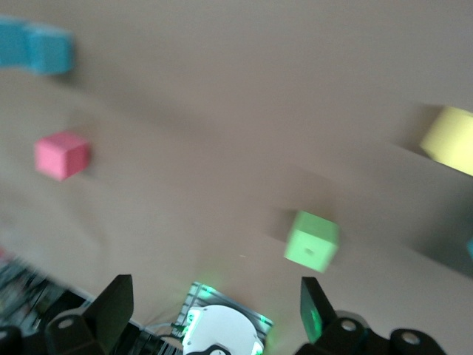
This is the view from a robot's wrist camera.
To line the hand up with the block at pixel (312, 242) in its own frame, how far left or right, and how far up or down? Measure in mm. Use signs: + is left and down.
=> -127, 68
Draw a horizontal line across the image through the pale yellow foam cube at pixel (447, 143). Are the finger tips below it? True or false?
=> True
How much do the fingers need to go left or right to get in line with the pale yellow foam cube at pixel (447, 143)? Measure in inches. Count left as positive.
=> -10.4
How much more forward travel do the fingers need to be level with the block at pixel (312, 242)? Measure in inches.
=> 10.4
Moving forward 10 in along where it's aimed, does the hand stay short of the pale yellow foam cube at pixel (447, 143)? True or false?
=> False
